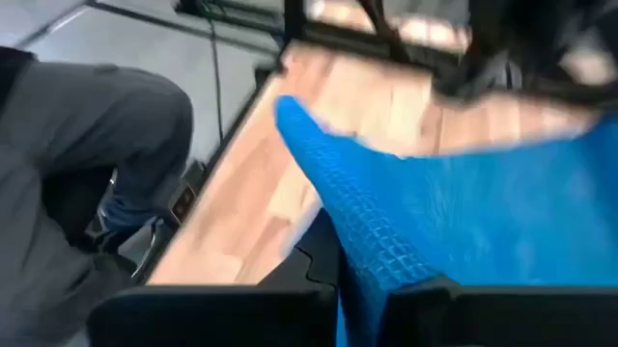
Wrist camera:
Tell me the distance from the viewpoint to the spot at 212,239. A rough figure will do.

Roughly 40 centimetres

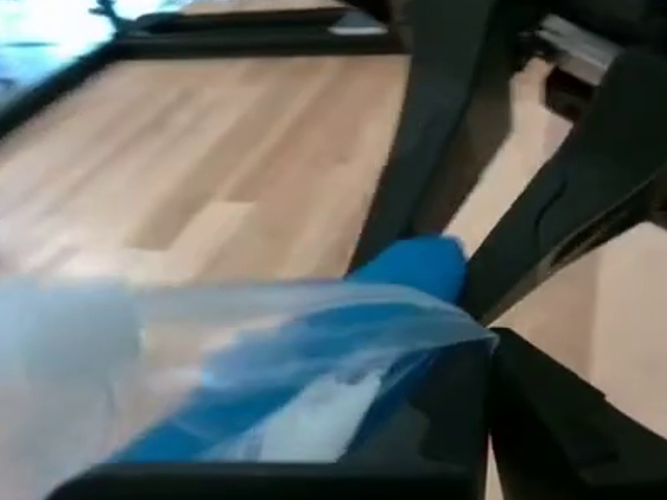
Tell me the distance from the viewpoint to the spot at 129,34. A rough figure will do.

Roughly 69 centimetres

